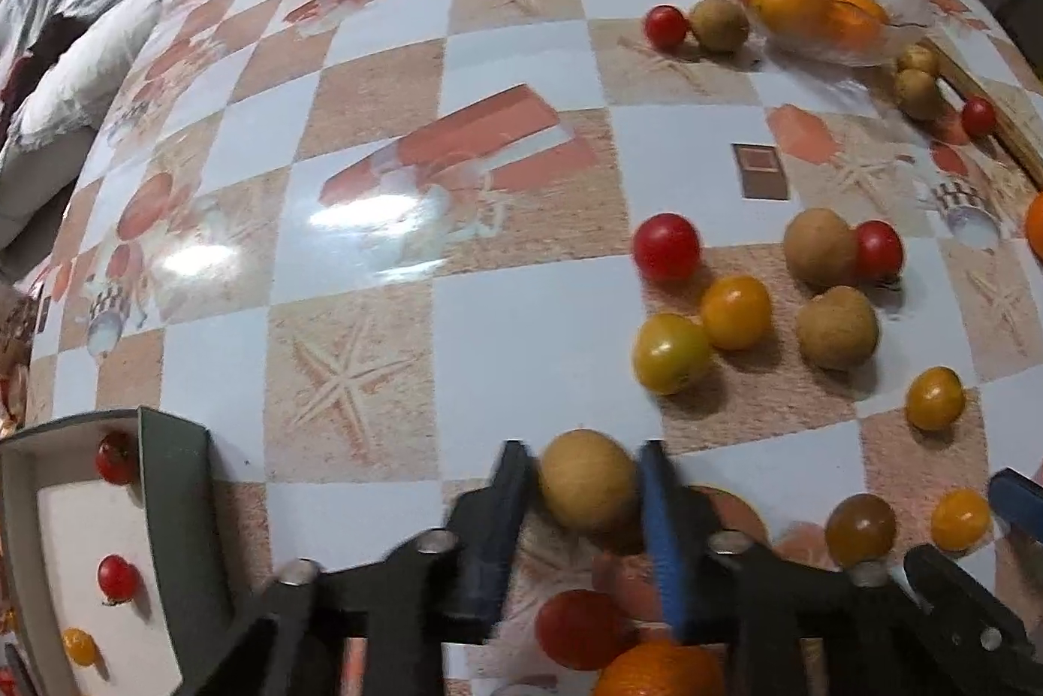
Could you estimate how far the checkered desk near <444, 135> is from the camera?
about 161 mm

Find the true width of the round tan-brown fruit near <589, 481>.
about 24 mm

depth from camera for the round tan-brown fruit near <589, 481>
about 106 mm

